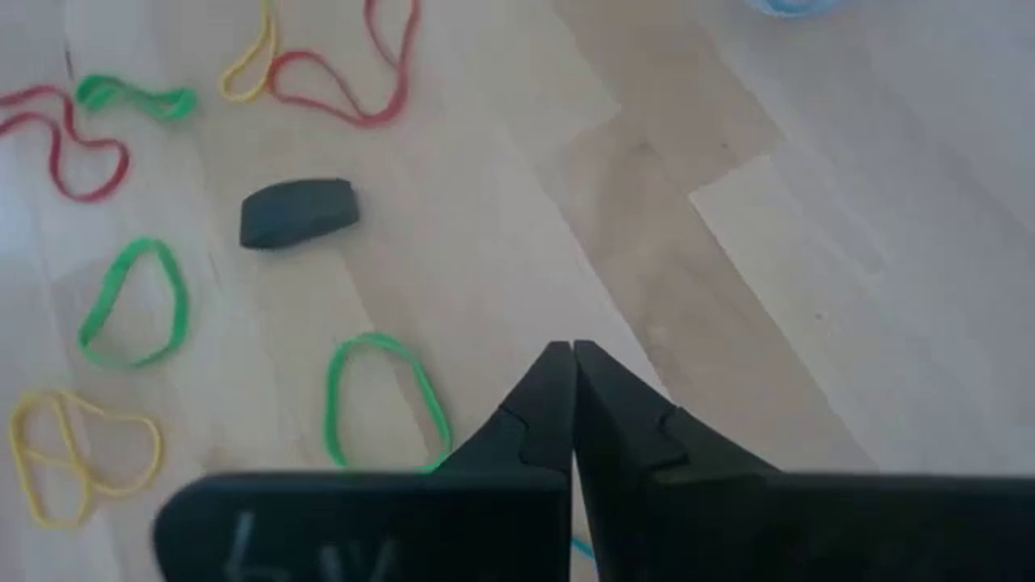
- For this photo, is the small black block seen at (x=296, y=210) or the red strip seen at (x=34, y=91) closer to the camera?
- The small black block is nearer.
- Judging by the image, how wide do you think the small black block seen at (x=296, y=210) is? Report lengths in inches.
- About 1.0 in, judging by the image.
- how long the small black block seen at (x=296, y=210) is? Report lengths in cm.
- Best guess, 5.0 cm.
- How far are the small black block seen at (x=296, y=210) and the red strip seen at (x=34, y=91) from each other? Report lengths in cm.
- Looks like 20.3 cm.
